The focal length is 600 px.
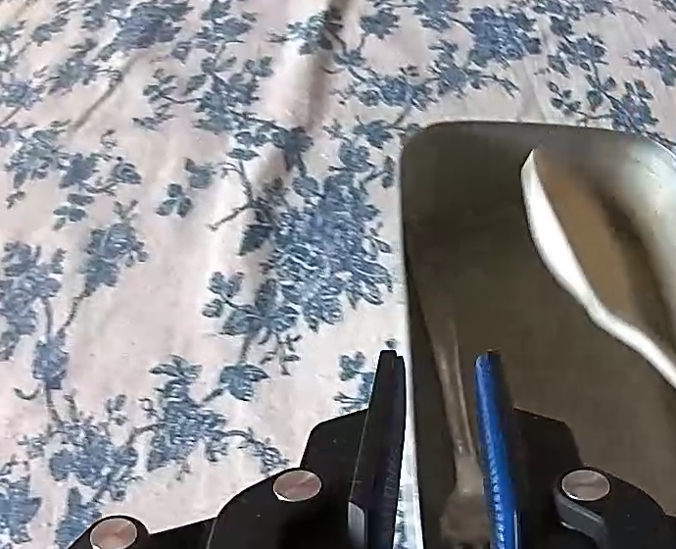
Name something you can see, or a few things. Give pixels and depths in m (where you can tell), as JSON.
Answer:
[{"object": "metal fork", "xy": [457, 434], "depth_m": 0.210}, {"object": "cream rice spoon", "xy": [591, 230]}]

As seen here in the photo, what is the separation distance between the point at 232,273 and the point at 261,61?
0.482ft

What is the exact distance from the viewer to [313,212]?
10.74 inches

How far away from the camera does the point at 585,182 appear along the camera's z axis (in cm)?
23.9

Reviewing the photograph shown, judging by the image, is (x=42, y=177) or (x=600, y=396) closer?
(x=600, y=396)

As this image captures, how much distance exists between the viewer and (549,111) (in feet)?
1.028

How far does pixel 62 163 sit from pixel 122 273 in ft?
0.274

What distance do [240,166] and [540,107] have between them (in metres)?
0.168

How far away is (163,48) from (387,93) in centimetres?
14.4

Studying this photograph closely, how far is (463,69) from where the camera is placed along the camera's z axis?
0.333 metres

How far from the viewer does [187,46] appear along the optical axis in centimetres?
34.4

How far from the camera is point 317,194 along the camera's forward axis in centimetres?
27.9

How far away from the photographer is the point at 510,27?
358mm

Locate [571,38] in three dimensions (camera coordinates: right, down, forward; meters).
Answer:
(0.152, -0.157, 0.356)

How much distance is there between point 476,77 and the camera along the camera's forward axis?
328 mm

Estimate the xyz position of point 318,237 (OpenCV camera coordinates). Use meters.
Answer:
(-0.008, -0.016, 0.265)

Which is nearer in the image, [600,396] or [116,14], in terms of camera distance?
[600,396]

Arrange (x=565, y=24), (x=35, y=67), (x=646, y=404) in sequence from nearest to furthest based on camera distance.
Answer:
(x=646, y=404) < (x=35, y=67) < (x=565, y=24)
